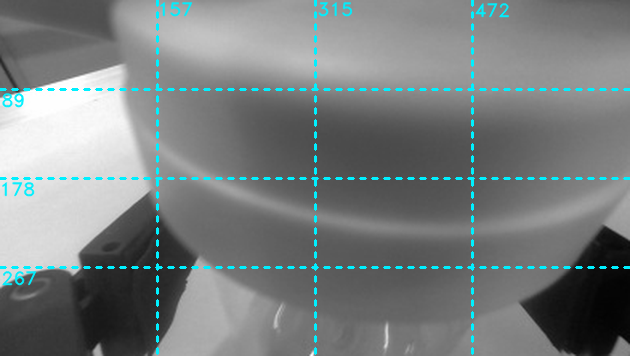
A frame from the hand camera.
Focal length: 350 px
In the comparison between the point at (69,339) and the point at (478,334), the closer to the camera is the point at (69,339).
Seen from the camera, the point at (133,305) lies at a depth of 0.061 m.
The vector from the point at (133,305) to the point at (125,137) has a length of 0.184 m.
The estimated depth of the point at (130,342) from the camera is 0.062 m.
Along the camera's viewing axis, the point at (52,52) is 1.115 m out.
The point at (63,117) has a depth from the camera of 0.229 m.
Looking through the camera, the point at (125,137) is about 0.215 m away.
